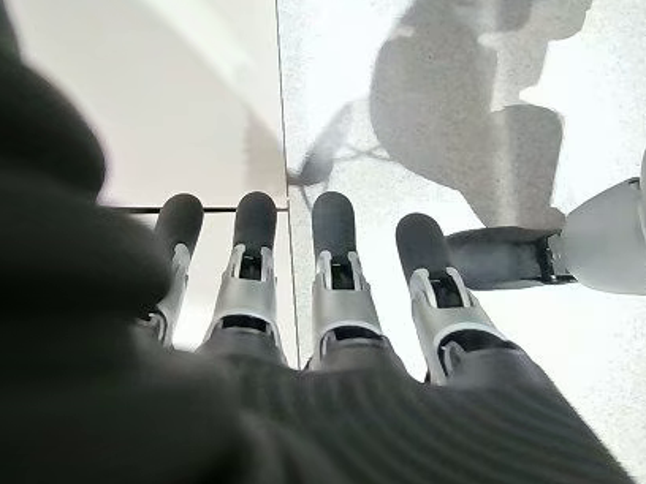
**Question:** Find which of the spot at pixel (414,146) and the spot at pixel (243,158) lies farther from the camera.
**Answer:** The spot at pixel (414,146).

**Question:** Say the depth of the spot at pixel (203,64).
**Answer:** 31.2 centimeters.

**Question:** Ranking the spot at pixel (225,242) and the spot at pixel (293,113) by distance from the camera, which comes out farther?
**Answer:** The spot at pixel (293,113).

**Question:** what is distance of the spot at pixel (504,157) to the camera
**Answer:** 54.1 centimeters.

